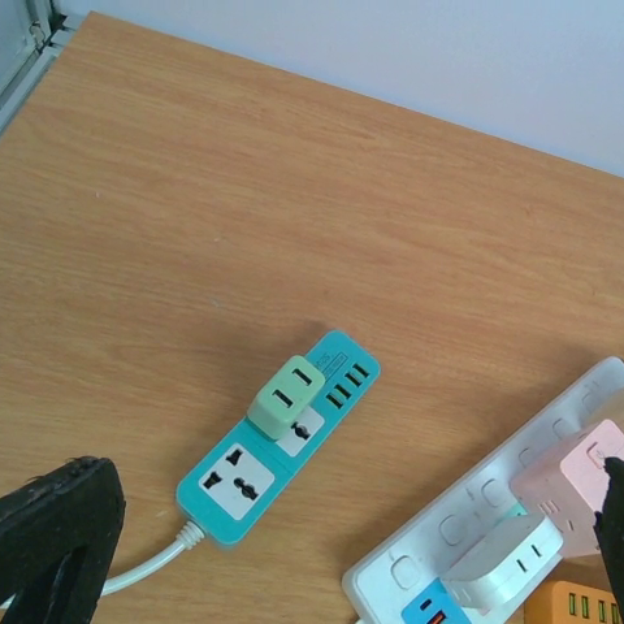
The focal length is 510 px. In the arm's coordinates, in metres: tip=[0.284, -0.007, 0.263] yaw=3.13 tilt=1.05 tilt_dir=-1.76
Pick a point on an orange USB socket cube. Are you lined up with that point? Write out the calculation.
Orange USB socket cube: pixel (558, 601)
Spot straight below the gripper: (229, 585)
Offset right in the image ≈ 0.203 m
Offset up in the image ≈ -0.004 m
Image right, in the arm's axes = (cos(yaw), sin(yaw)) = (cos(3.13), sin(3.13)) = (-1.000, 0.012)
Image up, in the arm's axes = (-sin(yaw), cos(yaw)) = (-0.012, -1.000)
Move = offset right · image right + offset up · image up = 0.203 · (-1.000, 0.012) + (-0.004) · (-0.012, -1.000) = (-0.203, 0.006) m
Goal = tip + move = (0.284, -0.007) + (-0.203, 0.006) = (0.081, -0.001) m
Distance to move = √((-0.203)² + 0.006²) = 0.203 m
Lined up (within 0.02 m)? 0.203 ≥ 0.02, so no
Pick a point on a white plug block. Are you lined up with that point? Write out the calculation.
White plug block: pixel (492, 575)
Spot straight below the gripper: (229, 585)
Offset right in the image ≈ 0.124 m
Offset up in the image ≈ 0.004 m
Image right, in the arm's axes = (cos(yaw), sin(yaw)) = (cos(3.13), sin(3.13)) = (-1.000, 0.012)
Image up, in the arm's axes = (-sin(yaw), cos(yaw)) = (-0.012, -1.000)
Move = offset right · image right + offset up · image up = 0.124 · (-1.000, 0.012) + 0.004 · (-0.012, -1.000) = (-0.124, -0.003) m
Goal = tip + move = (0.284, -0.007) + (-0.124, -0.003) = (0.160, -0.010) m
Distance to move = √((-0.124)² + (-0.003)²) = 0.124 m
Lined up (within 0.02 m)? 0.124 ≥ 0.02, so no
